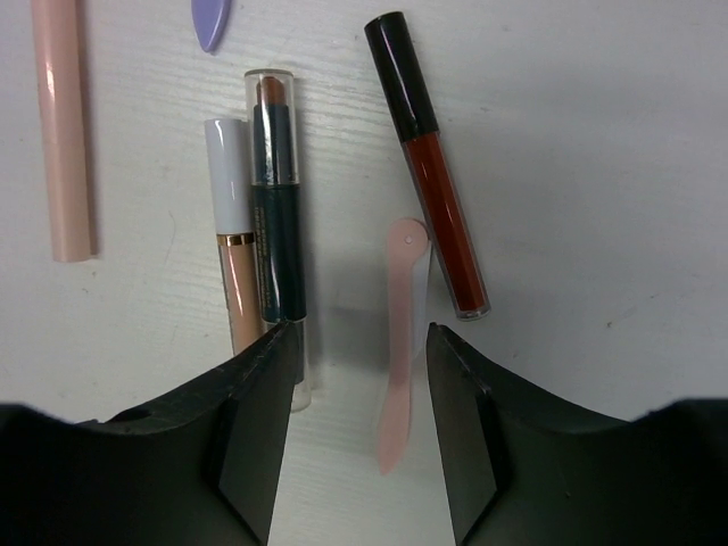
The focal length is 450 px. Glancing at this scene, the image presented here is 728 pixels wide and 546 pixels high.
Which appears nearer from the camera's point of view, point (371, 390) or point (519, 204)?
point (519, 204)

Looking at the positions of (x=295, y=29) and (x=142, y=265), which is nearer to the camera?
(x=295, y=29)

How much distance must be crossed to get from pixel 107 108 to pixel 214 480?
145 millimetres

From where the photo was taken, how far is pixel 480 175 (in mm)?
154

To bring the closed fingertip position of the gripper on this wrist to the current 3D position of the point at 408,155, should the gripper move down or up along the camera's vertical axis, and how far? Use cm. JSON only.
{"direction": "up", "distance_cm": 5.9}

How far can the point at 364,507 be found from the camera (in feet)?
0.626

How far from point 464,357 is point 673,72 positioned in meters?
0.117

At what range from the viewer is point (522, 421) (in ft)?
0.214

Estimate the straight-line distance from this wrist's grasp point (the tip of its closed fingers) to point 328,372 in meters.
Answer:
0.036

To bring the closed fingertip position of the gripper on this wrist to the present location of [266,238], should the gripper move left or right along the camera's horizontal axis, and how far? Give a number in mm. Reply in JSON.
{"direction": "left", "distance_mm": 32}

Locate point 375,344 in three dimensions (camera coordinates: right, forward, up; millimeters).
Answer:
(6, 172, -28)

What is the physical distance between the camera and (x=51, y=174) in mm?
163

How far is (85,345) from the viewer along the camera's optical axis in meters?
0.184

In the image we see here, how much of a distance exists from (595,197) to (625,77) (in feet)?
0.126

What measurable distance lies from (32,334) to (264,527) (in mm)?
145

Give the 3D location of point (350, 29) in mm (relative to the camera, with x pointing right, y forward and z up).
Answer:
(-3, 146, 80)

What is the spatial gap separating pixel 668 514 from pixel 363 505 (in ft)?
0.579

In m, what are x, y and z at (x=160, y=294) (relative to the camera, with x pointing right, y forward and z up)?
(-0.078, 0.175, -0.009)

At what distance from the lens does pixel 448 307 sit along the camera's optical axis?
0.544 feet

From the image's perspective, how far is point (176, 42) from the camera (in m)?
0.152

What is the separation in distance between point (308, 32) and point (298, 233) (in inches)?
2.63

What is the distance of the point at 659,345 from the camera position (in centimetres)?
16.2

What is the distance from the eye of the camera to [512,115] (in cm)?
14.8

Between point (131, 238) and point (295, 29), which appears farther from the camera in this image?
point (131, 238)

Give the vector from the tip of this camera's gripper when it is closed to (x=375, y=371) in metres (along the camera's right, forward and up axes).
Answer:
(0.006, 0.026, -0.018)
